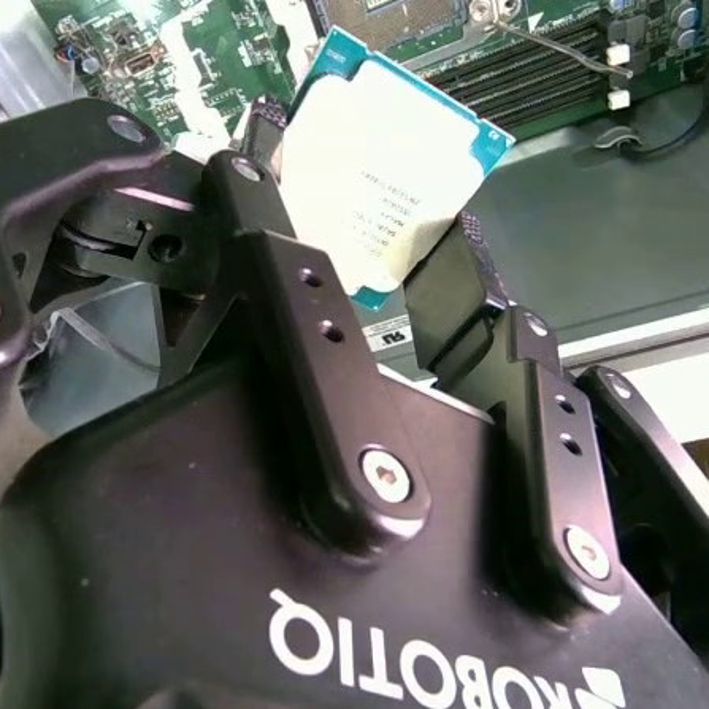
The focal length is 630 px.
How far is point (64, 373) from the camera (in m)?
0.334
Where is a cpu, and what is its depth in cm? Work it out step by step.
Pixel: (405, 146)
Endpoints: (289, 126), (446, 225)
Size in the image = sqrt((446 - 289)^2 + (225 - 126)^2) = 186 px
Physical size ≈ 3.8 cm
Distance from the camera = focal length * physical size / size in the image = 630 * 3.8 / 186 = 12.9 cm
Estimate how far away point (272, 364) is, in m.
0.073
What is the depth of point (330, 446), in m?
0.062
